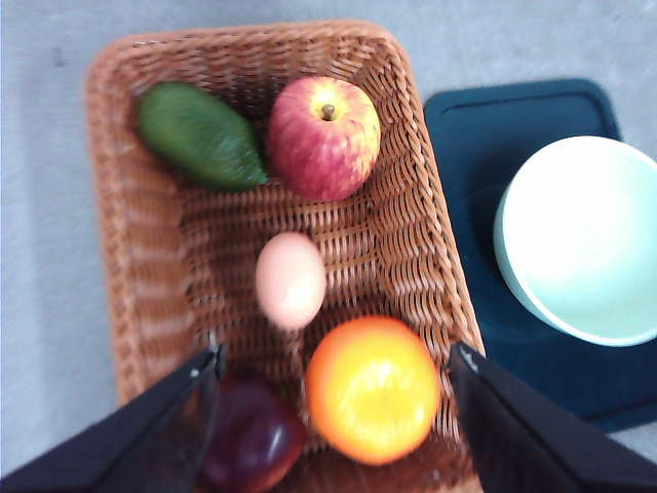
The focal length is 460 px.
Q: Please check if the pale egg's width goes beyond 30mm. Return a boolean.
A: True
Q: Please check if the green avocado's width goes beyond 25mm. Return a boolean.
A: True
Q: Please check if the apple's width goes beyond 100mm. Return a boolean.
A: False
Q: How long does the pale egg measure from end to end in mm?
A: About 61mm.
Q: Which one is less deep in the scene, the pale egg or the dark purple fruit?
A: The dark purple fruit.
